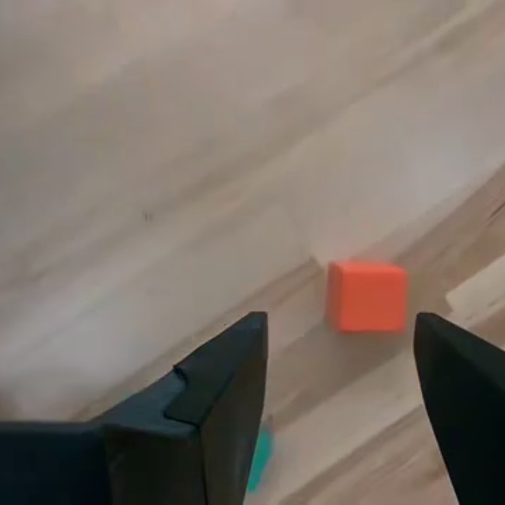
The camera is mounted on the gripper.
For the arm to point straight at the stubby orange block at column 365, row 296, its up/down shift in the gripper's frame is 0.029 m down.
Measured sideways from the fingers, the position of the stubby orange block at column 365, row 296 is 0.015 m to the right.
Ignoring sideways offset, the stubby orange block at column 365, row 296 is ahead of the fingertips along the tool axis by 0.085 m.
